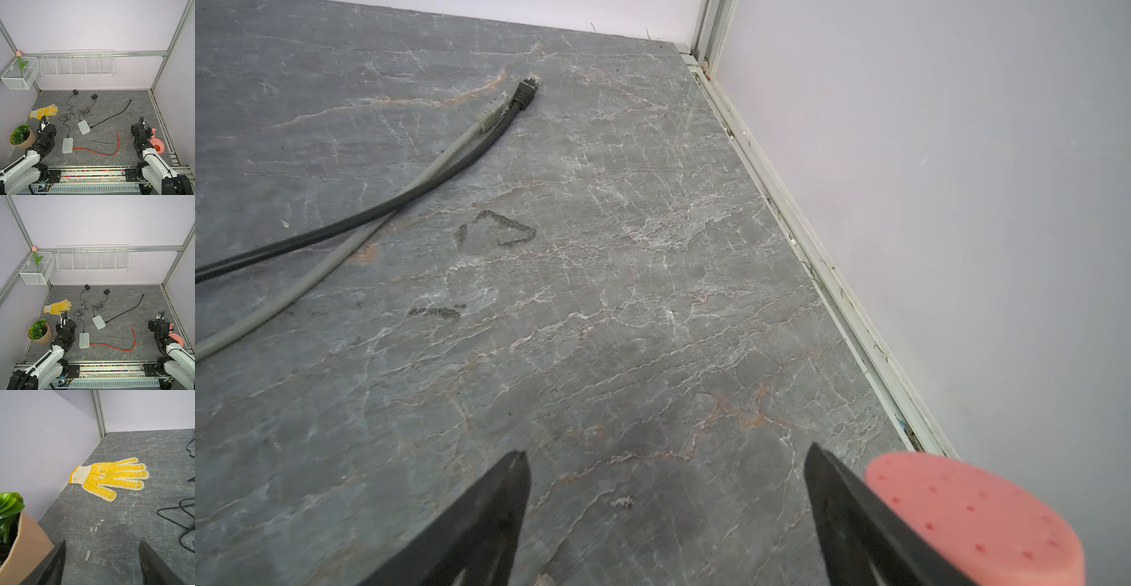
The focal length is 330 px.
How far are the tips of the gripper jaws from the black plug seen at (525, 94) in cm? Round it.

~32 centimetres

Is the grey plug seen at (488, 113) located on the left relative to the gripper in this image? Answer yes or no.

yes

How far does the grey plug seen at (488, 113) lie from the point of view of this shot in cm? Round it.

~27 centimetres

